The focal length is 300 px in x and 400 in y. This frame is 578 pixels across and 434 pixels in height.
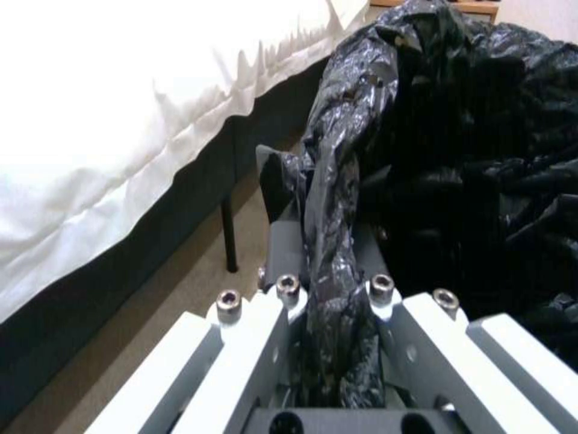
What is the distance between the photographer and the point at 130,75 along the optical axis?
281 mm

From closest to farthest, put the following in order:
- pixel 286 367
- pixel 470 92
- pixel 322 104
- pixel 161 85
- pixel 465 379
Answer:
pixel 465 379 → pixel 286 367 → pixel 322 104 → pixel 470 92 → pixel 161 85

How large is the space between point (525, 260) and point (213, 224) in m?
0.758

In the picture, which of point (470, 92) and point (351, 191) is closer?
point (351, 191)

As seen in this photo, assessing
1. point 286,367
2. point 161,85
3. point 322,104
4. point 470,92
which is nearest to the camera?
point 286,367

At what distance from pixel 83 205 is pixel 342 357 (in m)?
0.269

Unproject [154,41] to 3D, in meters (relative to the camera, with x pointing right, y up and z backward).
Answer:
(-0.139, 0.137, -0.305)

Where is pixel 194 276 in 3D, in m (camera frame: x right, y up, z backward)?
(-0.224, -0.108, -0.705)

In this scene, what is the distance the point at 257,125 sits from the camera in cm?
65.6

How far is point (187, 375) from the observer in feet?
0.257

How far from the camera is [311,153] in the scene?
0.120 metres

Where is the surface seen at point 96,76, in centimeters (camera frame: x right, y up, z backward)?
(-16.7, 9.1, -25.4)

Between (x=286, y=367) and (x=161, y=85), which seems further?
(x=161, y=85)

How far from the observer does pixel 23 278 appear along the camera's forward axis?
0.243 meters

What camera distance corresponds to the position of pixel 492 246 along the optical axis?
7.17 inches

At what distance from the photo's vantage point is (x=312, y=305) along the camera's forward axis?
0.093 meters

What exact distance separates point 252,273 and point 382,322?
652mm

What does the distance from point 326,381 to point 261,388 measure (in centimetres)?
2.3

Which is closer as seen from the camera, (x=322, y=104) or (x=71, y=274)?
(x=322, y=104)

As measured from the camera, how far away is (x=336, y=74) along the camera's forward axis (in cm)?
12.3

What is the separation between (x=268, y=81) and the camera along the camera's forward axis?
0.582m

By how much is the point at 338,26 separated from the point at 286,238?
0.793m

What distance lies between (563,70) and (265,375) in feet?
0.599
